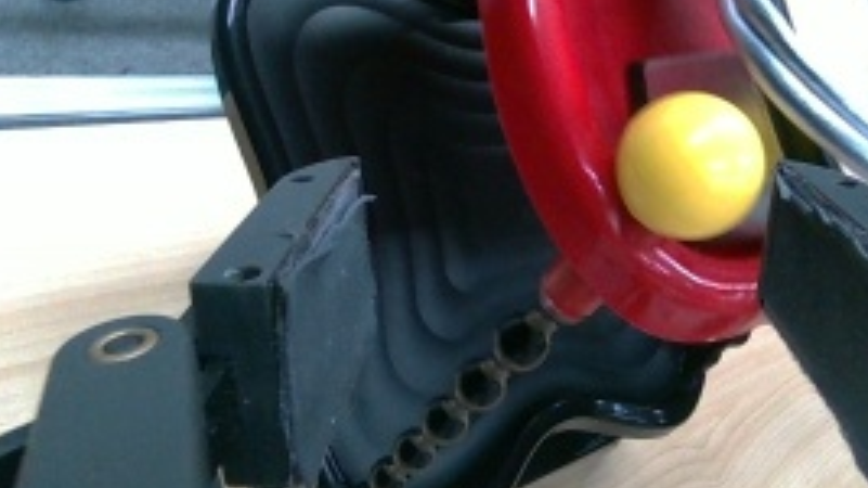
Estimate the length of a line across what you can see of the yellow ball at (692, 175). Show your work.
True span ≈ 3.1 cm
Opposite edges: (692, 92), (692, 239)
Span in pixels = 239 − 92 = 147 px
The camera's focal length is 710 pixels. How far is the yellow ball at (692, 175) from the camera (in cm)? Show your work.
Distance = focal length × true span / span in pixels = 710 × 3.1 / 147 = 15.0 cm
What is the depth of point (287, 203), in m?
0.090
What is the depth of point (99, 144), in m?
0.472
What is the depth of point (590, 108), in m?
0.167
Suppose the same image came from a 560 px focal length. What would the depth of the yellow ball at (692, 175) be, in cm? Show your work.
Distance = focal length × true span / span in pixels = 560 × 3.1 / 147 = 11.8 cm
